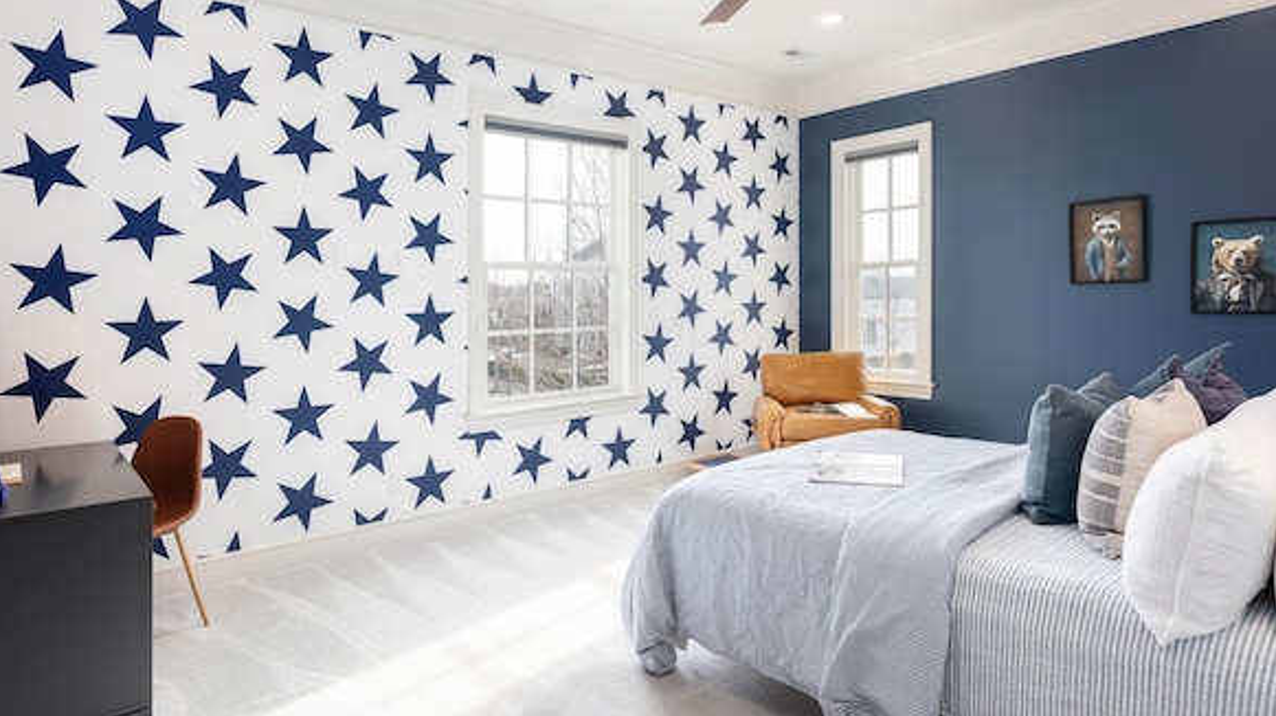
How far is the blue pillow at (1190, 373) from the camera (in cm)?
238.2
